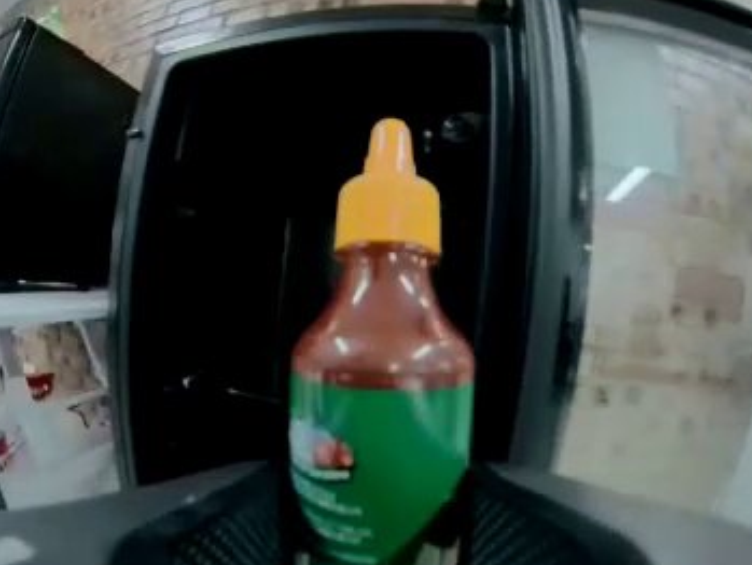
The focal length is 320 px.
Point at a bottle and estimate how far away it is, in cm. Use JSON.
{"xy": [382, 374], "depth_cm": 7.4}
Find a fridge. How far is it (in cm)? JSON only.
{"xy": [636, 354], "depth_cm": 55.0}
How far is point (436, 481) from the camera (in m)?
0.076
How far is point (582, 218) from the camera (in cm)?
15.0
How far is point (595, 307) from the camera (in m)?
0.563
